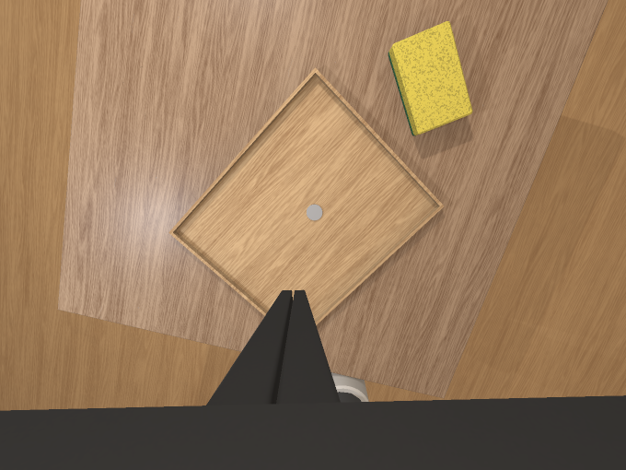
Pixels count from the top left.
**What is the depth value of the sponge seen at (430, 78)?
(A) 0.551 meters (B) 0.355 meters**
B

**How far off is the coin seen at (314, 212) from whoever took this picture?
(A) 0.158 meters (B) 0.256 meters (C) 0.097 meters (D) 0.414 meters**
D

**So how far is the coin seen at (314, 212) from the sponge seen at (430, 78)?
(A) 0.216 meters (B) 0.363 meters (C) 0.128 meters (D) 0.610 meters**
A

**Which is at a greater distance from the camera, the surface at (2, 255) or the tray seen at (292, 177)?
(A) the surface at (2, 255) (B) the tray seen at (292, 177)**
A

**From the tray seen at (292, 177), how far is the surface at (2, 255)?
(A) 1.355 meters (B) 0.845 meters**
A

